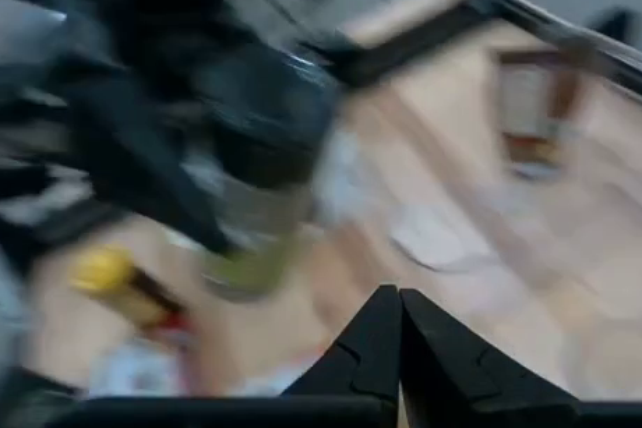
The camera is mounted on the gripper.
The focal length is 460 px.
- Determine whether the brown packet at (539, 75) is narrower than 0.09m.
- Yes.
- Give me the range from the camera to the brown packet at (539, 75).
- ~0.388m.
